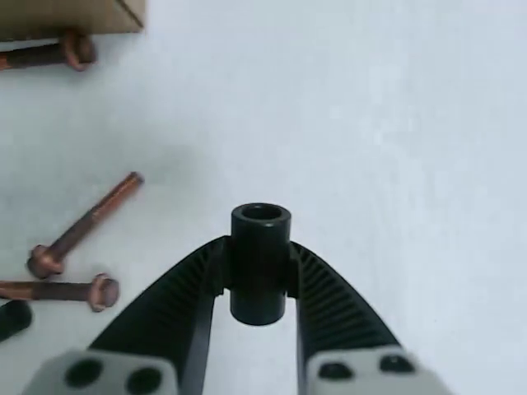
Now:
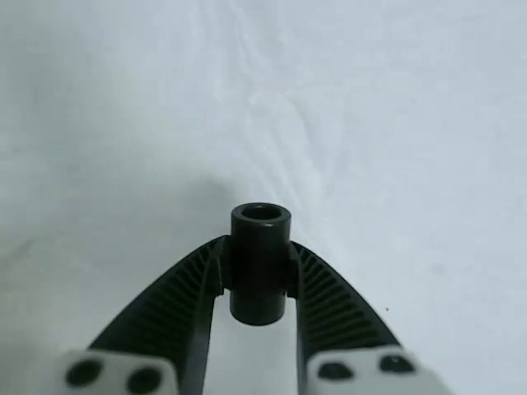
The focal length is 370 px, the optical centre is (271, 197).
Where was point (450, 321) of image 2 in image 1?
[486, 345]
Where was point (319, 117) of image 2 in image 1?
[438, 176]
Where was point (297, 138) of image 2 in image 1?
[419, 185]
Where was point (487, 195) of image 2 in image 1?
out of view
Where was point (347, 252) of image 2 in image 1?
[429, 274]
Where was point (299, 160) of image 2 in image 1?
[415, 200]
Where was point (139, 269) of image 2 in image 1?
hidden
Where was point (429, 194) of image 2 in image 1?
[497, 249]
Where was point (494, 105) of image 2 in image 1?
out of view
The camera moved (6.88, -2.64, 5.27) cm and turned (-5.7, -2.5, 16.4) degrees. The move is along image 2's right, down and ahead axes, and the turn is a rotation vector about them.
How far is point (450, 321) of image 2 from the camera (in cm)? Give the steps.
Match in image 1: (486, 345)
Lens distortion: small
With the camera's turn undone = (486, 345) rotated by (5.7, 2.5, -16.4) degrees = (530, 240)
Parallax in y = 240 − 321 = -81 px
Pixels from centre = 240 − 197 = 43 px
Depth = (focal length × move down − pixels from centre × move ahead) / parallax = (370 × (-2.64) − 43 × 5.27) / (-81) = (-976.8 − 226.61) / (-81) = -1203.41 / (-81) = 14.9 cm
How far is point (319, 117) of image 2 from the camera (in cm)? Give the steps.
Match in image 1: (438, 176)
Lens distortion: small
With the camera's turn undone = (438, 176) rotated by (5.7, 2.5, -16.4) degrees = (442, 88)
Parallax in x = 442 − 319 = 123 px
Pixels from centre = 442 − 271 = 171 px
Depth = (focal length × move right − pixels from centre × move ahead) / parallax = (370 × 6.88 − 171 × 5.27) / 123 = (2545.6 − 901.17) / 123 = 1644.43 / 123 = 13.4 cm
